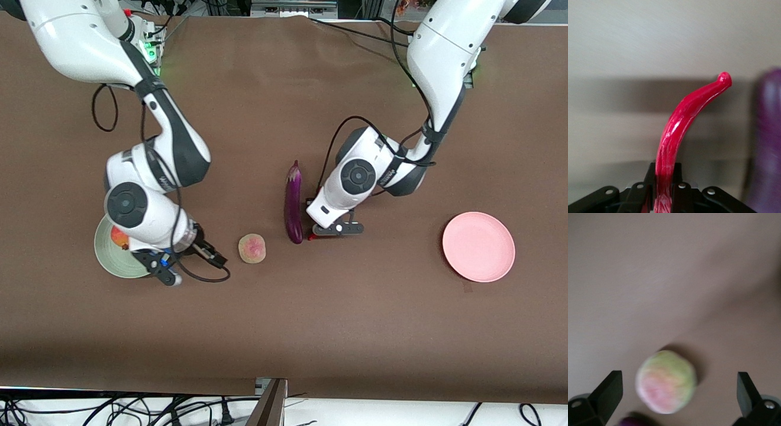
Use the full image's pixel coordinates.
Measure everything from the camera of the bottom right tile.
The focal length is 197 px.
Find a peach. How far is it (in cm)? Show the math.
Position in the image: (666, 381)
Opposite edges: (645, 403), (687, 360)
Size in the image = sqrt((687 - 645)^2 + (403 - 360)^2) = 60 px
Real size: about 7.6 cm
Distance from the camera = focal length * real size / size in the image = 197 * 7.6 / 60 = 25.0 cm
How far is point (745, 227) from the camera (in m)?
0.24
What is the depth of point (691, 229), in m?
0.25
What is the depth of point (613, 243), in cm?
26.9
